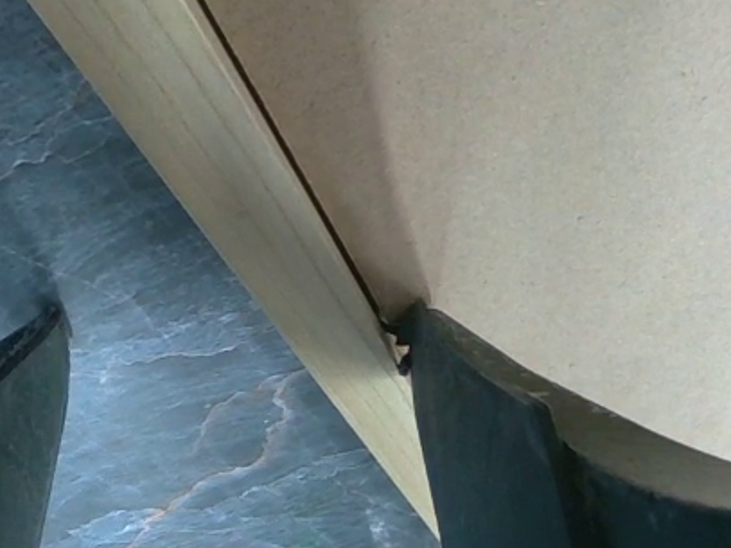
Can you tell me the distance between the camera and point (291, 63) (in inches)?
4.17

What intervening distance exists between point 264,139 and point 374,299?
0.048m

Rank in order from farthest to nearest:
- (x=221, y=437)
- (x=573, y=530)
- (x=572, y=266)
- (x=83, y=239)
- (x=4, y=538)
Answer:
1. (x=221, y=437)
2. (x=572, y=266)
3. (x=83, y=239)
4. (x=4, y=538)
5. (x=573, y=530)

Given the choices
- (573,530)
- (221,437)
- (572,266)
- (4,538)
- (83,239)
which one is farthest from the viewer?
(221,437)

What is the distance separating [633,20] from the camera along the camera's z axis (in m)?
0.114

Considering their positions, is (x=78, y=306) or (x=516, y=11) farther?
(x=78, y=306)

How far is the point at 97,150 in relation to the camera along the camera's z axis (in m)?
0.115

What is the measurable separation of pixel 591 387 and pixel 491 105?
94 mm

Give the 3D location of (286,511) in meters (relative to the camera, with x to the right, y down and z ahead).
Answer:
(-0.024, 0.068, 0.228)

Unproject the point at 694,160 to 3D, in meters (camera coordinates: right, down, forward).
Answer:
(0.054, -0.019, 0.139)

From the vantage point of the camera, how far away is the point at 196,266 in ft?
0.462

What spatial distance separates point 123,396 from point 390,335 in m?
0.060

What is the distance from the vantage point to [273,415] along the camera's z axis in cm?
18.7

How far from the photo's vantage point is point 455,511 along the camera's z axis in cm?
12.3

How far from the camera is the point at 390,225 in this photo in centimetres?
13.5

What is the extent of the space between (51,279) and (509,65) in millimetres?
85

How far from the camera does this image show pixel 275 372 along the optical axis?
0.566ft

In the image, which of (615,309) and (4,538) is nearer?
(4,538)

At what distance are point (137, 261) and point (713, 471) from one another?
9.4 cm

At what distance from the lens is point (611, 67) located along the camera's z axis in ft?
0.391

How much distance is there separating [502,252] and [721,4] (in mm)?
53

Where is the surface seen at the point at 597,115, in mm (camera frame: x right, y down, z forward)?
(35, -25, 126)

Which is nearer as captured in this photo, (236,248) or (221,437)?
(236,248)
